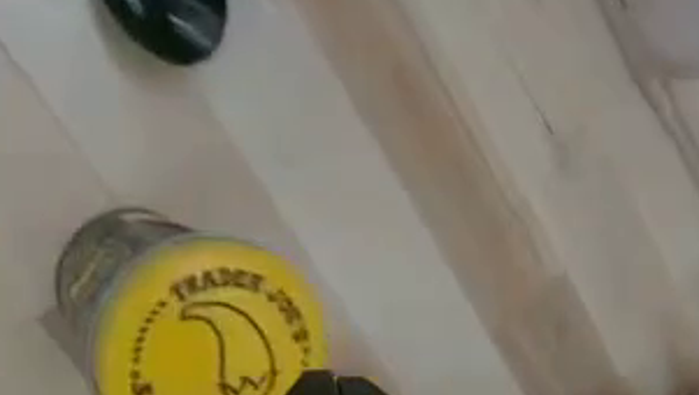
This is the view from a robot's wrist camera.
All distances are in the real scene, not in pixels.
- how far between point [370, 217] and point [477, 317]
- Around 63 millimeters
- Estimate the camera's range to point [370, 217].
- Around 281 millimeters
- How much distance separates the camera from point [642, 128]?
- Around 334 millimeters
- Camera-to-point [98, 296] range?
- Around 158 millimeters
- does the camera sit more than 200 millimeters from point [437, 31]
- Yes
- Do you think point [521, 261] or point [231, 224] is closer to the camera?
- Point [231, 224]
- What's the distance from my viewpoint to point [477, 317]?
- Around 303 millimeters
